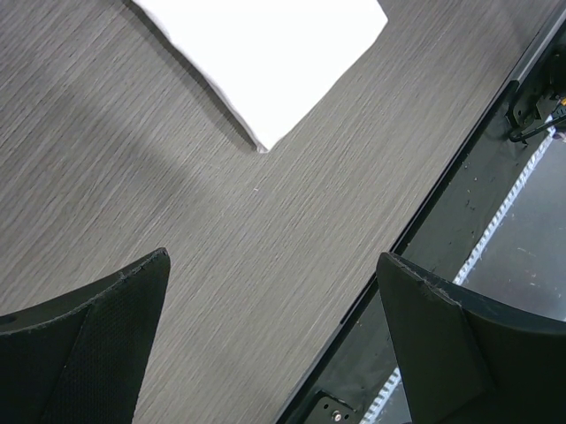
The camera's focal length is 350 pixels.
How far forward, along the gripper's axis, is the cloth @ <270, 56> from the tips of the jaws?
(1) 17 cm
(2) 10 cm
1
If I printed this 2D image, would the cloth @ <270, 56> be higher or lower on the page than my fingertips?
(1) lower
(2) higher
2
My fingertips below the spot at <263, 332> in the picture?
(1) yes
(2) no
2
